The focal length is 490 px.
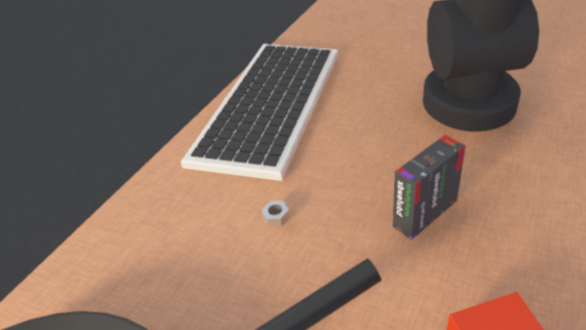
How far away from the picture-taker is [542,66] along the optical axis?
718 mm

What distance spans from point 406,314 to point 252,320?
14.1 cm

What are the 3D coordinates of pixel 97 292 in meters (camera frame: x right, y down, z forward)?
(-0.189, 0.123, 0.505)

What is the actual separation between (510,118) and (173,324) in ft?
1.546

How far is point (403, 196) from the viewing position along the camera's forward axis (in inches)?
18.67

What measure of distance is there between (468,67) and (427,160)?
0.558ft

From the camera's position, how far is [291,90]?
0.705m

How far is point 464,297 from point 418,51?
462 mm

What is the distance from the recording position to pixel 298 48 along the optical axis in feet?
2.616

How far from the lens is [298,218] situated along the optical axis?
545 mm

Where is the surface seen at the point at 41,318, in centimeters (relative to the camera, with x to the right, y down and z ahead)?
(-20.7, 12.7, 43.7)

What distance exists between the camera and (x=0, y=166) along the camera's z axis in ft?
6.734

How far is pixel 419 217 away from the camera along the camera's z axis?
0.488 m

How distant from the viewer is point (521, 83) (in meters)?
0.690
